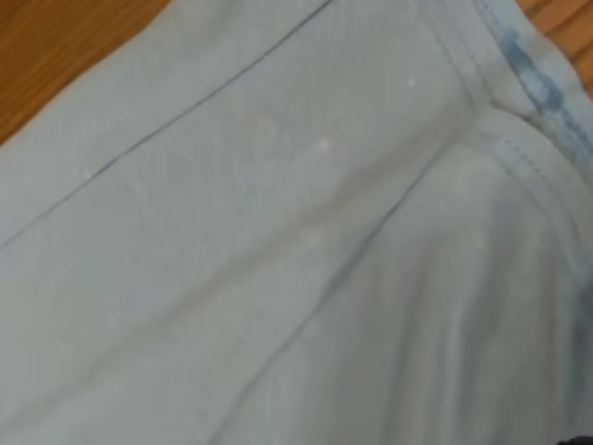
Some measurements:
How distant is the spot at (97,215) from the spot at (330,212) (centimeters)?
9.7 cm.
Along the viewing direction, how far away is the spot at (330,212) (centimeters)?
25.4 cm.
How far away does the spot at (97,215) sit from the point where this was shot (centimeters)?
27.9 cm.
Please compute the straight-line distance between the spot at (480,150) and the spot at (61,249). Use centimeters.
17.0 cm.
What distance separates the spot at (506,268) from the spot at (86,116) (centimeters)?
17.2 cm.
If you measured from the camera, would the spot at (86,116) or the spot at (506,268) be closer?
The spot at (506,268).
